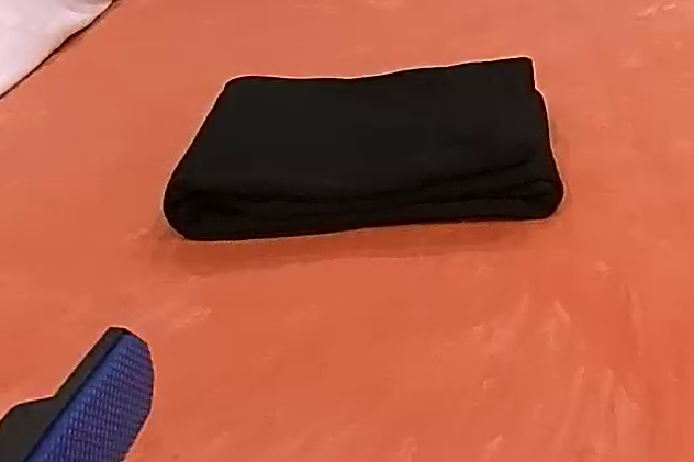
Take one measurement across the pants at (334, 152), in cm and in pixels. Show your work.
Physical span ≈ 30.4 cm
Endpoints: (177, 163), (550, 137)
Span in pixels = √((550 − 177)² + (163 − 137)²) = 374 px
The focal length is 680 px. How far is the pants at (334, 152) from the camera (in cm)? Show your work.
Distance from the camera = focal length × physical span / span in pixels = 680 × 30.4 / 374 = 55.3 cm
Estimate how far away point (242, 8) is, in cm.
113.8
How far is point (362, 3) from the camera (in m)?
1.091
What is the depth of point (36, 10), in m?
1.068
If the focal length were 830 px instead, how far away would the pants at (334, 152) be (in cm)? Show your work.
Distance from the camera = focal length × physical span / span in pixels = 830 × 30.4 / 374 = 67.5 cm
